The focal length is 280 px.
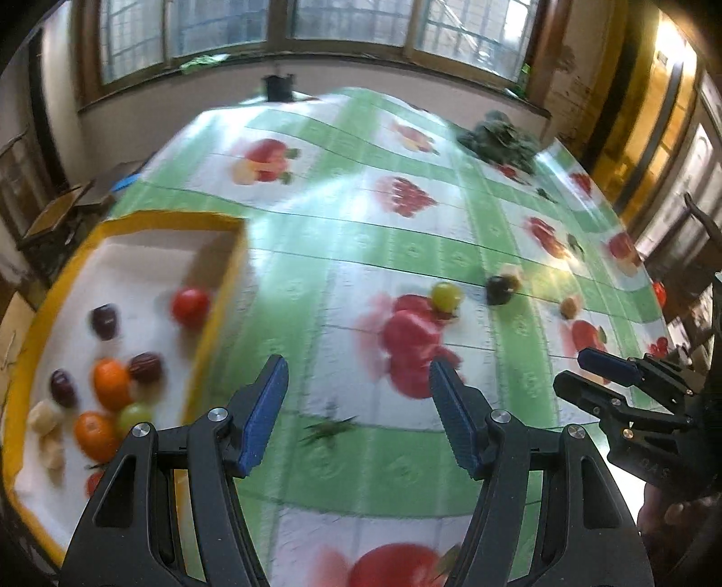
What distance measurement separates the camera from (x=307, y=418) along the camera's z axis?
16.0cm

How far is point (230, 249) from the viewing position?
0.218 m

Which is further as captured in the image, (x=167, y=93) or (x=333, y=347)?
(x=167, y=93)

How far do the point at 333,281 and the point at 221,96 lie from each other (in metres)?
1.388

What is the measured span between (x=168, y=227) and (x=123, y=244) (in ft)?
0.246

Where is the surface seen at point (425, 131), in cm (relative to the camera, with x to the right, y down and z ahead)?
(13.4, -32.3, 47.2)

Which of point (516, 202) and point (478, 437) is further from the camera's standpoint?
point (516, 202)

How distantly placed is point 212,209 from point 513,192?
45.4 cm

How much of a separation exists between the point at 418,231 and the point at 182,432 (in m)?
0.272

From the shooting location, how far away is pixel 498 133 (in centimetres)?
43.5

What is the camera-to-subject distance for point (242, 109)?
1.132 feet

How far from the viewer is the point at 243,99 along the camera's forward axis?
101.8 centimetres

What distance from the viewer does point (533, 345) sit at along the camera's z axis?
21.3 cm

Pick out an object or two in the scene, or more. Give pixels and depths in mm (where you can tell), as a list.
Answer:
- black pot [278, 86]: 384 mm
- small green stem [330, 429]: 158 mm
- dark plum [500, 289]: 225 mm
- yellow-rimmed white tray [136, 220]: 194 mm
- green grape [134, 418]

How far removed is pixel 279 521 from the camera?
116mm

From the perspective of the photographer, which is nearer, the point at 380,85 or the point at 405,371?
the point at 405,371

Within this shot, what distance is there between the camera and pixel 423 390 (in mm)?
180

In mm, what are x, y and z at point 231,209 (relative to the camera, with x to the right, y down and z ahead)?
(-136, -92, 269)
